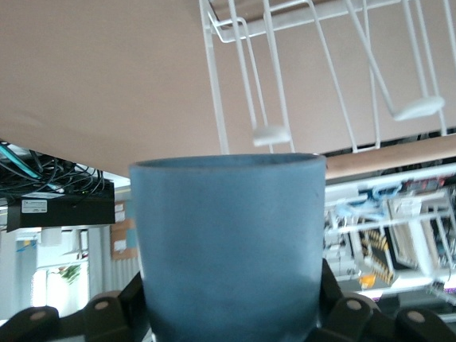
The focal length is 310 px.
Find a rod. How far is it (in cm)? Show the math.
Position in the image: (414, 149)
Edge pixels: (415, 141), (419, 162)
Size in pixels = √((419 - 415)² + (162 - 141)²) = 21 px
Physical size ≈ 1.4 cm
Distance from the camera = focal length × physical size / size in pixels = 310 × 1.4 / 21 = 20.7 cm
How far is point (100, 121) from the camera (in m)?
0.48
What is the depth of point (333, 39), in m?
0.36
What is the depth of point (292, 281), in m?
0.10
